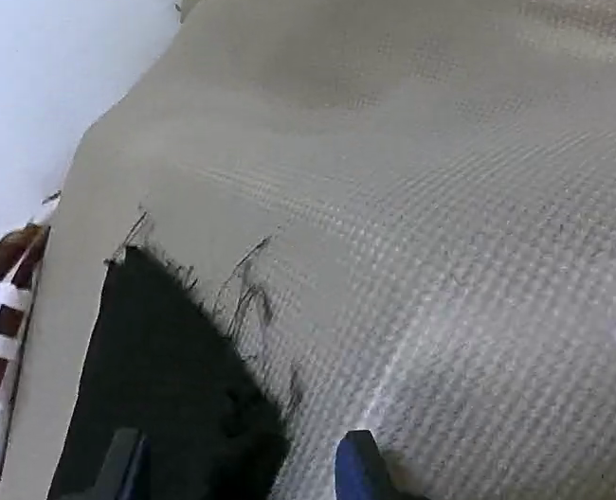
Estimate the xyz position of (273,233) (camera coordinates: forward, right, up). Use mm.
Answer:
(214, -13, 6)

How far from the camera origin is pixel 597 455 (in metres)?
0.11

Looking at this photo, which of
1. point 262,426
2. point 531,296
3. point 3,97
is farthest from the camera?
point 3,97

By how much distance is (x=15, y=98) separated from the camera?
27.47 inches

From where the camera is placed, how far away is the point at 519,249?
136mm

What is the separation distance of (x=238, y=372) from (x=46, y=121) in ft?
2.17

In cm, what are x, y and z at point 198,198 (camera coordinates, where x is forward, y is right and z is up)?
(27.9, -5.3, 2.5)

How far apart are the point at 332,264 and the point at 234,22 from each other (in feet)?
0.80

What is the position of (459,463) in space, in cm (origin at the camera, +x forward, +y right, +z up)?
(12.6, 3.6, -4.9)

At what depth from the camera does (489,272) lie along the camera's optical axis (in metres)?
0.14

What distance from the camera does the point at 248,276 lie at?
213 millimetres

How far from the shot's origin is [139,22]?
2.474ft

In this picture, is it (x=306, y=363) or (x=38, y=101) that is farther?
(x=38, y=101)

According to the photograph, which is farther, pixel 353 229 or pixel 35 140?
pixel 35 140

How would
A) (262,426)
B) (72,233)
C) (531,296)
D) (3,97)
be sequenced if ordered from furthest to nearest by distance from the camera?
1. (3,97)
2. (72,233)
3. (262,426)
4. (531,296)

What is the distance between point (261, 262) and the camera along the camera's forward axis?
211 millimetres

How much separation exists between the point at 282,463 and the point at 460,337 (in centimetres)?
6.6

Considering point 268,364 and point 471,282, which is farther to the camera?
point 268,364

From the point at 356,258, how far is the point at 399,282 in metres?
0.02

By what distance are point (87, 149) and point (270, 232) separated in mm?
437

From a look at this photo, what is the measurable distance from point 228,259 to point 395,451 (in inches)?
4.58

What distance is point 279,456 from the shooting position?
0.16 m

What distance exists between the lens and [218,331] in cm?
21.5
